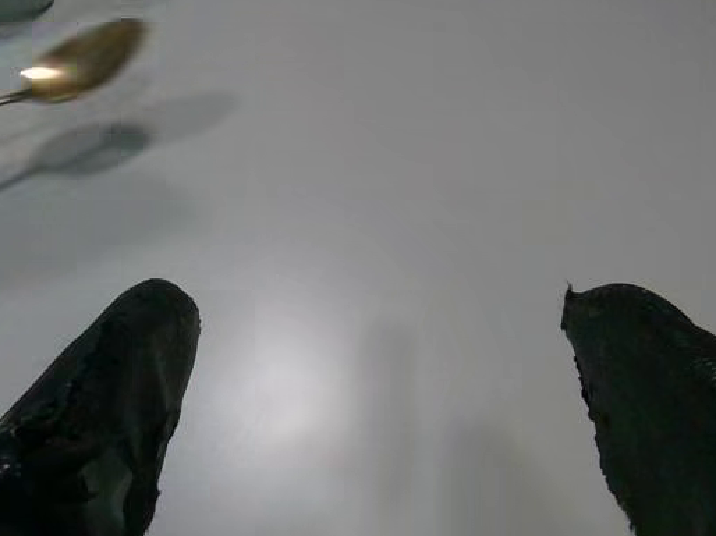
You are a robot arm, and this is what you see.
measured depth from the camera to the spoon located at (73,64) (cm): 25.3
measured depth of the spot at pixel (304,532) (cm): 17.5
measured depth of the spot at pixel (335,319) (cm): 22.4
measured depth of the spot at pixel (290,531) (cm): 17.5
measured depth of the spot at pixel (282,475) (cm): 18.5
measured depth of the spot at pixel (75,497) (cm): 6.2
